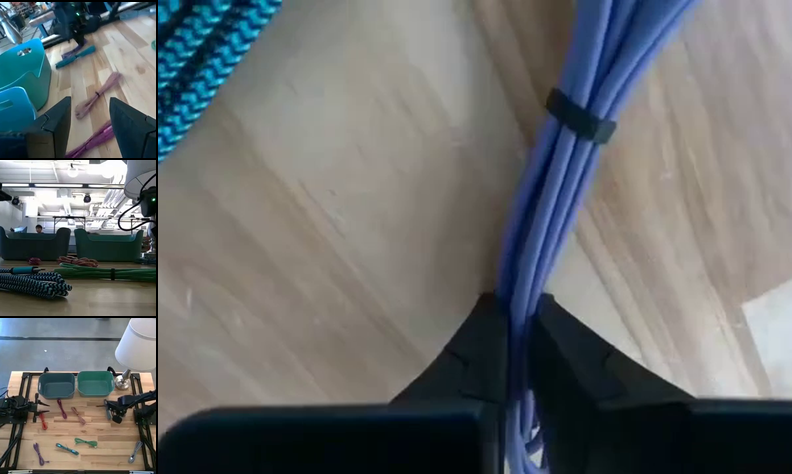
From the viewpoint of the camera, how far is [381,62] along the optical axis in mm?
77

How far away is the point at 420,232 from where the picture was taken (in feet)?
0.30

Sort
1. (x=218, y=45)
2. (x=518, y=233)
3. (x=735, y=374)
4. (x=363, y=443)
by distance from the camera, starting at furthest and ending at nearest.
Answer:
(x=735, y=374), (x=518, y=233), (x=218, y=45), (x=363, y=443)

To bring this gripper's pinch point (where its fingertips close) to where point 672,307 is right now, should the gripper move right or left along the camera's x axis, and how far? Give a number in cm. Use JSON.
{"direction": "right", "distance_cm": 4.1}

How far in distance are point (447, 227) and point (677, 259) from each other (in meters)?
0.06

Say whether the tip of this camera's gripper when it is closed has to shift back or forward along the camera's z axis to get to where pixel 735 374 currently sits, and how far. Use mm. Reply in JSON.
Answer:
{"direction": "forward", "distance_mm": 20}

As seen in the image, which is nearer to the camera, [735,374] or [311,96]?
[311,96]

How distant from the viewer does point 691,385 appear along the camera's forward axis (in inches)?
5.03

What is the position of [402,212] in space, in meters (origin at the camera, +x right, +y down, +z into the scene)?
(-0.015, -0.005, 0.089)

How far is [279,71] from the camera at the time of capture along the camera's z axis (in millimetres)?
75

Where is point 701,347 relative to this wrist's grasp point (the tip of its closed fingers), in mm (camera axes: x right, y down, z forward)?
(53, 13, 12)

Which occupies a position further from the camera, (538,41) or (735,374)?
(735,374)

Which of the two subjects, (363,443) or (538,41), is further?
(538,41)

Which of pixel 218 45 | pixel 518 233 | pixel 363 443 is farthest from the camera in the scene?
pixel 518 233

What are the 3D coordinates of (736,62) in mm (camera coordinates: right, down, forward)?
(54, -36, 87)

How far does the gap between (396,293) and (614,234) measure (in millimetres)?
52

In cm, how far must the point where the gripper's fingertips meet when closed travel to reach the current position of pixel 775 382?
9.3

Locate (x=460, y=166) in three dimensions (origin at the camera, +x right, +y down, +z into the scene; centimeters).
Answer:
(-0.3, -1.4, 8.7)

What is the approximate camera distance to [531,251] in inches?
3.45

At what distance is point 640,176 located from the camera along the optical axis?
0.10 m

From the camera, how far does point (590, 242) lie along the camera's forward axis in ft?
0.33

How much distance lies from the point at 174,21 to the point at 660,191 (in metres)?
0.10

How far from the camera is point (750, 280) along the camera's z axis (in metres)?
0.11

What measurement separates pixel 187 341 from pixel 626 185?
4.05 inches

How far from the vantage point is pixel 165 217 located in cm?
8.2
